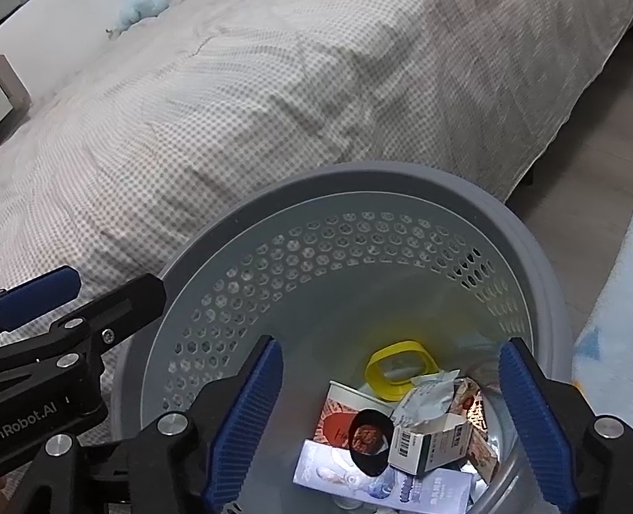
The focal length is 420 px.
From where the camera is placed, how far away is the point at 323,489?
1.041 feet

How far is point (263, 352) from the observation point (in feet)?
0.36

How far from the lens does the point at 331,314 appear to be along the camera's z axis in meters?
0.37

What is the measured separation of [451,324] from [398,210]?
121 millimetres

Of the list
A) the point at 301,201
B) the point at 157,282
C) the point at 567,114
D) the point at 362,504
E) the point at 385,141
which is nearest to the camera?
the point at 157,282

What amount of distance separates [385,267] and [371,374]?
142 mm

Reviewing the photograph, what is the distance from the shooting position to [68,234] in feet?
1.07

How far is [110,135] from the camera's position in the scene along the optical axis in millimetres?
415

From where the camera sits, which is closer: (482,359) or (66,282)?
(66,282)

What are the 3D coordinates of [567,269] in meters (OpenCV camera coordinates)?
(0.423, 0.025, 0.616)

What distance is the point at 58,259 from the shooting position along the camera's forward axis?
0.31 meters

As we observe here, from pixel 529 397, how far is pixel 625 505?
1.63 inches

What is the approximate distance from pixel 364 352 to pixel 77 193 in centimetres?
32.5

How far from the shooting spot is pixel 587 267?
0.60 m

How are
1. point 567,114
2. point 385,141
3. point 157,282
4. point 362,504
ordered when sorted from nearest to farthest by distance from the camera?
point 157,282 → point 362,504 → point 385,141 → point 567,114

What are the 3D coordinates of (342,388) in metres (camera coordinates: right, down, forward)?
(0.023, 0.128, 0.394)

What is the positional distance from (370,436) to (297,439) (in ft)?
0.30

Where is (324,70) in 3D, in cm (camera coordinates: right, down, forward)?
(0.3, -17.4, 36.4)

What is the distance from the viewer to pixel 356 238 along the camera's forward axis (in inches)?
12.19

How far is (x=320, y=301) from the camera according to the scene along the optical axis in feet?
1.18

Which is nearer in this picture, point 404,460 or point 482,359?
point 404,460

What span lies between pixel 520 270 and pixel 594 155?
2.552ft
